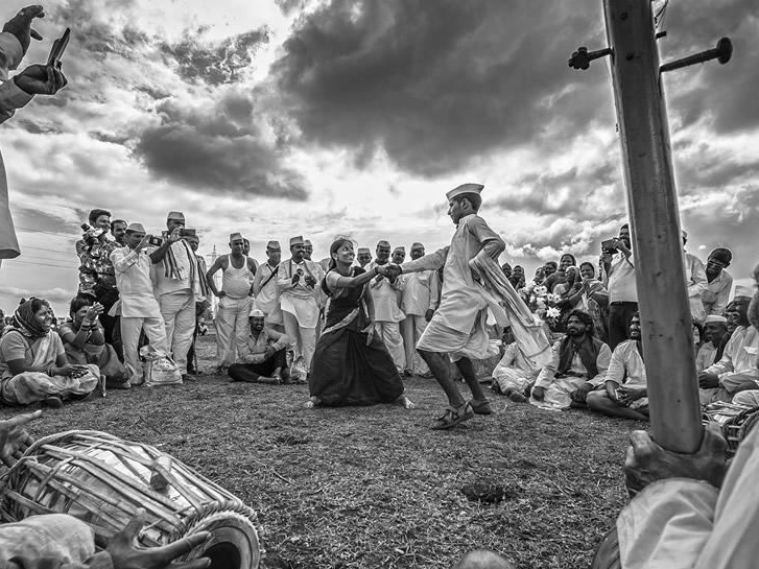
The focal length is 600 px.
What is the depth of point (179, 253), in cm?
605.4
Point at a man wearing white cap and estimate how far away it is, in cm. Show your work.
Location: (458, 306)
Edge pixels: (454, 425), (465, 185)
Apparent size = √((465 − 454)² + (425 − 185)²) = 240 px
Real size ≈ 164.5 cm
Distance from the camera = focal length × real size ÷ apparent size = 600 × 164.5 ÷ 240 = 411.2 cm
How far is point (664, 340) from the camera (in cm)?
154.8
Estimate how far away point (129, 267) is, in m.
5.557
